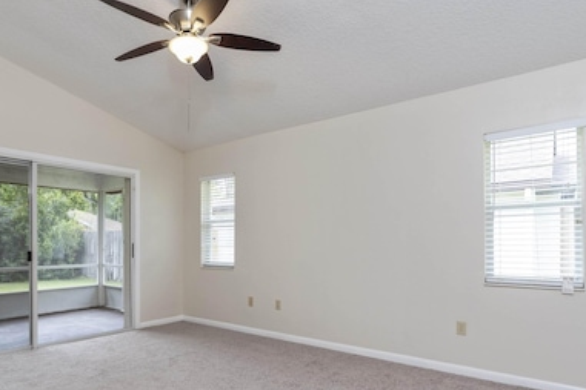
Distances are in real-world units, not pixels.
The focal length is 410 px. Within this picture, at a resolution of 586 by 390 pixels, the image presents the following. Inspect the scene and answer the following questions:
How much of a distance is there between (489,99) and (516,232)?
1130 mm

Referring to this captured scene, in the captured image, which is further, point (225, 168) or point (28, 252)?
point (225, 168)

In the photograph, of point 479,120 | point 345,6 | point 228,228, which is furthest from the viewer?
point 228,228

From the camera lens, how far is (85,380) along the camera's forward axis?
315 cm

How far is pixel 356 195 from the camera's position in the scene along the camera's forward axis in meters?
4.37

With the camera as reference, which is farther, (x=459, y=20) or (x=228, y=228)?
(x=228, y=228)

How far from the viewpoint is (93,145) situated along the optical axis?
4820 millimetres

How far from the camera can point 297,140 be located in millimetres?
4875

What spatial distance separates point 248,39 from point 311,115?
6.54 feet

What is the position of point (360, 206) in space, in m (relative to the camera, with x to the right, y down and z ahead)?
(0.66, 0.14, 4.32)

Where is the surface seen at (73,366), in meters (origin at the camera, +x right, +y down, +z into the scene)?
(-2.08, 1.61, 3.51)

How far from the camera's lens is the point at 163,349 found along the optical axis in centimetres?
417

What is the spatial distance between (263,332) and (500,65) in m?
3.60

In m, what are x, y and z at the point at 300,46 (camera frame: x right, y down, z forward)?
(0.03, -1.19, 3.56)

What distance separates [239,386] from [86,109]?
12.0 ft

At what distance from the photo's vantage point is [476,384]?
3.37 m

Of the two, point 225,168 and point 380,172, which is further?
point 225,168

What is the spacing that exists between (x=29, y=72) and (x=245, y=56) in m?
2.43

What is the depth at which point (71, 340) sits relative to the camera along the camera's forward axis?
4378mm

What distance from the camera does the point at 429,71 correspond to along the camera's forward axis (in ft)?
12.1

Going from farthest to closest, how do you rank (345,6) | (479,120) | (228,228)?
(228,228), (479,120), (345,6)

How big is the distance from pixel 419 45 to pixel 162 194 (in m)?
3.74

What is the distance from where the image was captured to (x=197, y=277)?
18.6 ft
